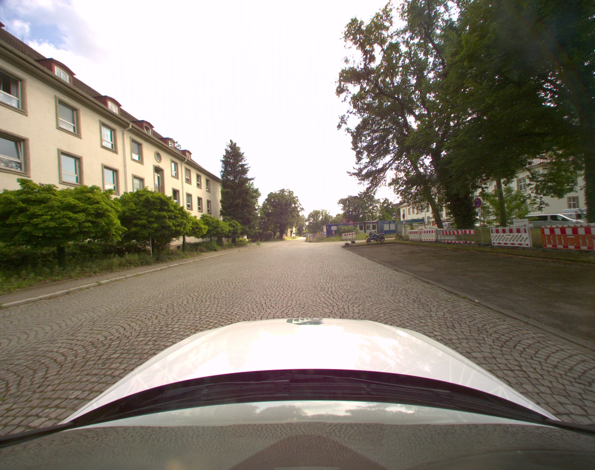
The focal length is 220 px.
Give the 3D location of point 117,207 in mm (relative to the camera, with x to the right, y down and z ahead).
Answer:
(-10090, -1401, 12212)

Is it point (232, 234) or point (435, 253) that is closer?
point (435, 253)

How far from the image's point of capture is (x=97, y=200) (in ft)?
35.5

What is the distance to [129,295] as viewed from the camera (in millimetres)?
6425

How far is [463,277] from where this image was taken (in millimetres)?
6630

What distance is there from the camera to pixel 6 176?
11872 mm

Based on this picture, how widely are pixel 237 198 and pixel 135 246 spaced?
71.2ft

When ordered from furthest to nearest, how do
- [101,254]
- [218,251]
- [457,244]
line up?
[218,251], [457,244], [101,254]

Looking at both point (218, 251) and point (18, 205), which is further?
point (218, 251)

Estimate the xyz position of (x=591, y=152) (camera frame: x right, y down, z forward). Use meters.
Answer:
(10.90, -3.02, 8.36)

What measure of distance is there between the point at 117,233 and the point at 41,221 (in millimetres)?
3421

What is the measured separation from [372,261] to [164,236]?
14140 millimetres

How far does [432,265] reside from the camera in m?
9.09

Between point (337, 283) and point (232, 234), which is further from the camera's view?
point (232, 234)

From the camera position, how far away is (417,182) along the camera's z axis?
20.0 meters

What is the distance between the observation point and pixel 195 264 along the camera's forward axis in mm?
14609

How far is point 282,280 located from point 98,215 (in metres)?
10.3

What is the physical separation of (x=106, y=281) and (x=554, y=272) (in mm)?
16051

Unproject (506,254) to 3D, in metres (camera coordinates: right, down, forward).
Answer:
(9.31, 0.93, 10.12)

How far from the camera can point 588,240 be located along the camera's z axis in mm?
8260

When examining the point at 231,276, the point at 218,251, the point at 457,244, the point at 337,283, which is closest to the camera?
the point at 337,283

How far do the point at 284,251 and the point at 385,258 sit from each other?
9879 mm

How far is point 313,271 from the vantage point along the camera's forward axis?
899 cm
